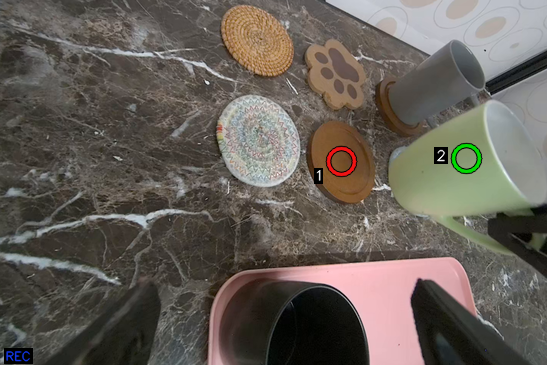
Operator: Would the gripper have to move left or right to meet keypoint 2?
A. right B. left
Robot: A.
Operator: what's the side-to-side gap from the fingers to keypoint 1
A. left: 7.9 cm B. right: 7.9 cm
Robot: B.
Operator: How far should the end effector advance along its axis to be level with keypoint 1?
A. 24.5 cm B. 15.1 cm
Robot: A.
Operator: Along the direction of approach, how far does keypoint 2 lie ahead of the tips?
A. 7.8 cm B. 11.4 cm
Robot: B.
